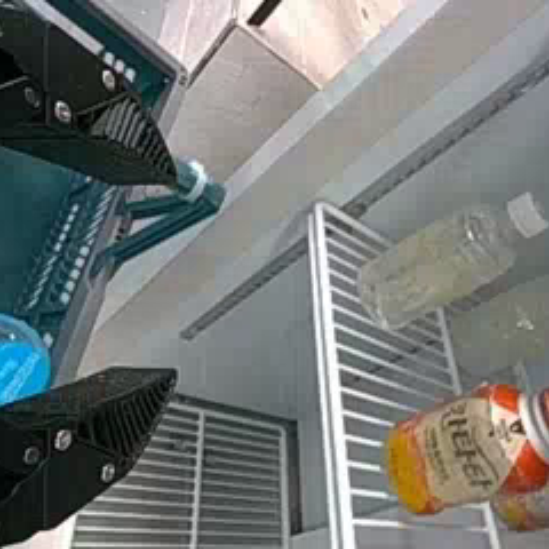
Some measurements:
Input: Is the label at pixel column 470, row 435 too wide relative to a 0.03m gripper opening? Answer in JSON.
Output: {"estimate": true}
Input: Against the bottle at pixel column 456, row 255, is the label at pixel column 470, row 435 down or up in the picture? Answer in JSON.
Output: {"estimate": "down"}
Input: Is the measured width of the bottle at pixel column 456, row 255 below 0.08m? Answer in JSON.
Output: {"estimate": true}
